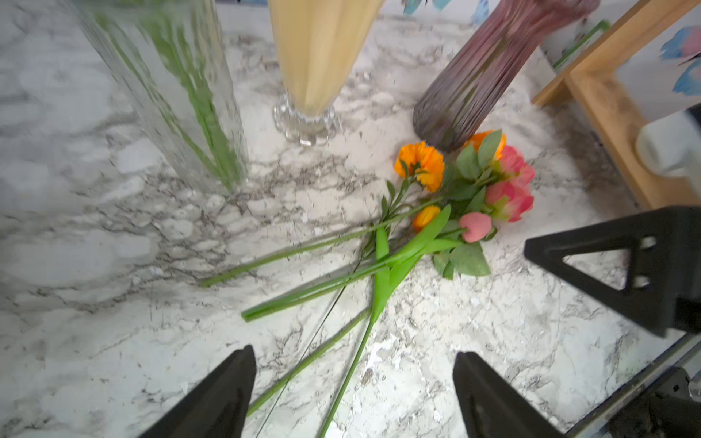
Considering only the image, should the orange tulip near 425,216 be slid left or right to align with the gripper? left
Which way — right or left — should the gripper move to back off from the orange marigold? left
Can you tell if your hand is to the left of the pink tulip near 477,225? (yes/no) yes
